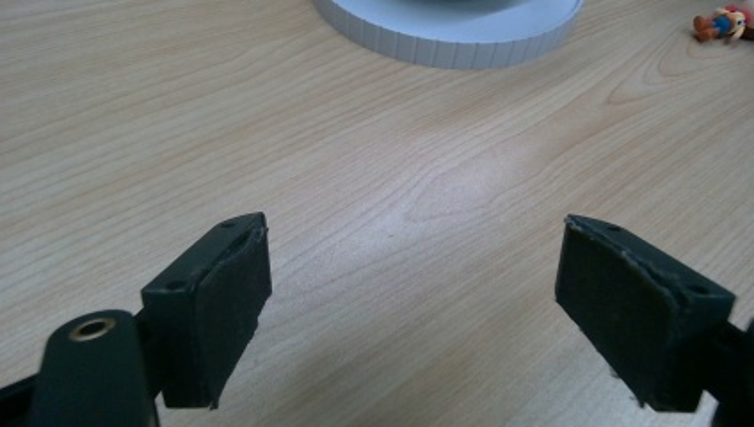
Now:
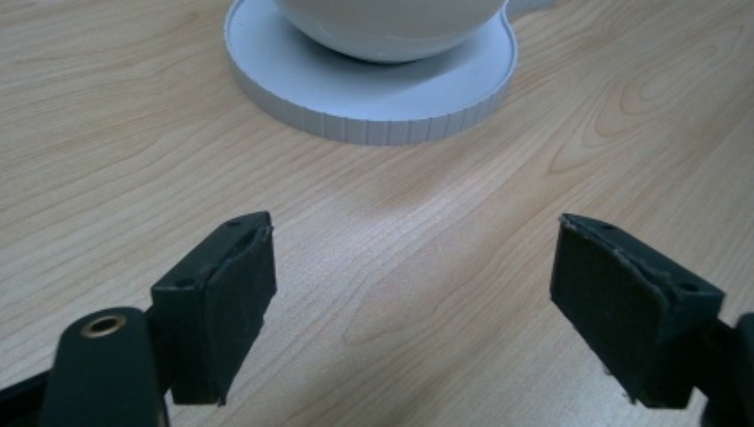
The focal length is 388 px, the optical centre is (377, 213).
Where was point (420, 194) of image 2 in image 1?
[482, 110]
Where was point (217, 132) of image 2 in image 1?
[300, 48]
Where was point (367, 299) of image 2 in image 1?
[430, 187]
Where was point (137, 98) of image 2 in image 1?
[230, 16]
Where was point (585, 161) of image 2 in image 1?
[645, 95]
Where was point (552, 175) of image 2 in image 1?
[609, 105]
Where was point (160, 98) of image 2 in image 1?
[250, 18]
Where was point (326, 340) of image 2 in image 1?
[393, 214]
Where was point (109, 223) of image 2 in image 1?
[209, 111]
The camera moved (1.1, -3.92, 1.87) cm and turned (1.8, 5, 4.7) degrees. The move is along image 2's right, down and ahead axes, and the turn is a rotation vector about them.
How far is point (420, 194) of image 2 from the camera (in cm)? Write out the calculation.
Match in image 1: (482, 110)
Lens distortion: small
Without the rotation = (482, 110) rotated by (-1.8, -5, -4.7) degrees = (438, 118)
Disparity in y = 118 - 194 = -76 px
Pixels from centre = 118 - 213 = -95 px
Depth = (focal length * move down - pixels from centre * move ahead) / disparity = (388 * (-3.92) - (-95) * 1.87) / (-76) = (-1520.96 - (-177.65)) / (-76) = -1343.31 / (-76) = 17.7 cm
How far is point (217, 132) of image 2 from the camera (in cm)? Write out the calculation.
Match in image 1: (300, 48)
Lens distortion: small
Without the rotation = (300, 48) rotated by (-1.8, -5, -4.7) degrees = (252, 67)
Disparity in y = 67 - 132 = -65 px
Pixels from centre = 67 - 213 = -146 px
Depth = (focal length * move down - pixels from centre * move ahead) / disparity = (388 * (-3.92) - (-146) * 1.87) / (-65) = (-1520.96 - (-273.02)) / (-65) = -1247.94 / (-65) = 19.2 cm
